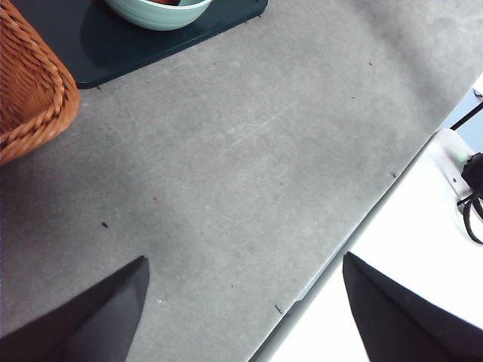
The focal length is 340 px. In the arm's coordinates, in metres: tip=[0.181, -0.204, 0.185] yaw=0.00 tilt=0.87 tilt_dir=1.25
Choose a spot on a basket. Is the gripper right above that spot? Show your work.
Basket: pixel (39, 94)
Where the gripper would land: (173, 309)
Gap right in the picture ≈ -0.111 m
Gap up in the picture ≈ 0.127 m
Picture right, in the arm's axes = (cos(yaw), sin(yaw)) = (cos(0.00), sin(0.00)) = (1.000, 0.000)
Picture up, in the arm's axes = (-sin(yaw), cos(yaw)) = (0.000, 1.000)
Move = gap right × picture right + gap up × picture up = -0.111 × (1.000, 0.000) + 0.127 × (0.000, 1.000) = (-0.111, 0.127) m
Target = tip + move = (0.181, -0.204) + (-0.111, 0.127) = (0.070, -0.077) m
Length of the move = √((-0.111)² + 0.127²) = 0.169 m
Lined up (within 0.02 m)? 0.169 ≥ 0.02, so no
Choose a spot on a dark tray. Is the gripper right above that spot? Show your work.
Dark tray: pixel (99, 47)
Where the gripper would land: (173, 309)
Gap right in the picture ≈ -0.089 m
Gap up in the picture ≈ 0.217 m
Picture right, in the arm's axes = (cos(yaw), sin(yaw)) = (cos(0.00), sin(0.00)) = (1.000, 0.000)
Picture up, in the arm's axes = (-sin(yaw), cos(yaw)) = (0.000, 1.000)
Move = gap right × picture right + gap up × picture up = -0.089 × (1.000, 0.000) + 0.217 × (0.000, 1.000) = (-0.089, 0.217) m
Target = tip + move = (0.181, -0.204) + (-0.089, 0.217) = (0.092, 0.013) m
Length of the move = √((-0.089)² + 0.217²) = 0.235 m
Lined up (within 0.02 m)? 0.235 ≥ 0.02, so no
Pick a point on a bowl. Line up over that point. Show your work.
Bowl: pixel (152, 15)
Where the gripper would land: (173, 309)
Gap right in the picture ≈ -0.050 m
Gap up in the picture ≈ 0.229 m
Picture right, in the arm's axes = (cos(yaw), sin(yaw)) = (cos(0.00), sin(0.00)) = (1.000, 0.000)
Picture up, in the arm's axes = (-sin(yaw), cos(yaw)) = (0.000, 1.000)
Move = gap right × picture right + gap up × picture up = -0.050 × (1.000, 0.000) + 0.229 × (0.000, 1.000) = (-0.050, 0.229) m
Target = tip + move = (0.181, -0.204) + (-0.050, 0.229) = (0.131, 0.025) m
Length of the move = √((-0.050)² + 0.229²) = 0.234 m
Lined up before the move (within 0.02 m)? 0.234 ≥ 0.02, so no
